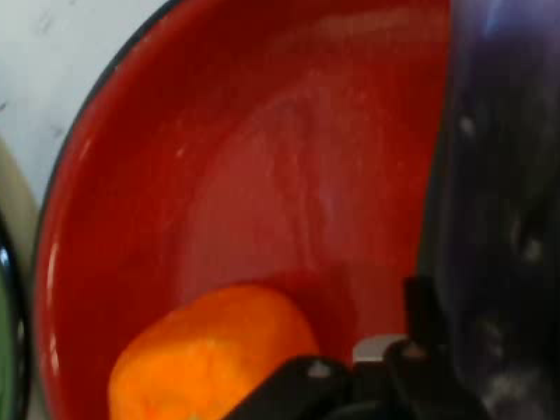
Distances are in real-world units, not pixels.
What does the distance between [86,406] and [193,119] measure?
102 millimetres

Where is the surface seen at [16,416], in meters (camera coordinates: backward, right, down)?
(-0.298, -0.088, 0.069)

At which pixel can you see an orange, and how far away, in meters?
(205, 375), 0.249 meters

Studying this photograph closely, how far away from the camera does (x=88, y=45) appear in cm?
30.5

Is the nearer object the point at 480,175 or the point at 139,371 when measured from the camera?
the point at 480,175

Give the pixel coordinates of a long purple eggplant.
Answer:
(510,163)

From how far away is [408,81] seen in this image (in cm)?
26.5

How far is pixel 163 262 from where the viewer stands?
0.978ft

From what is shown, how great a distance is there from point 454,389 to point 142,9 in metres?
0.213

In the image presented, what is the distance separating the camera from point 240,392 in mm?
246

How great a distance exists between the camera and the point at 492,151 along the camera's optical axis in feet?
0.513

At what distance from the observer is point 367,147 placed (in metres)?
0.272

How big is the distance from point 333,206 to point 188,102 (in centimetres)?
5.8

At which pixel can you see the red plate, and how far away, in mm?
(259, 135), 283 mm

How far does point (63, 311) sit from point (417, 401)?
0.191 metres

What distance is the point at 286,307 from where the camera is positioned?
0.277m

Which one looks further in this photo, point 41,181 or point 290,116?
point 41,181

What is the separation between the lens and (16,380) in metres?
0.295

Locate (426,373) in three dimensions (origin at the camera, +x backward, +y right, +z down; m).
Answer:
(-0.127, 0.022, 0.024)

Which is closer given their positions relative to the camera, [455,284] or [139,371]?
[455,284]
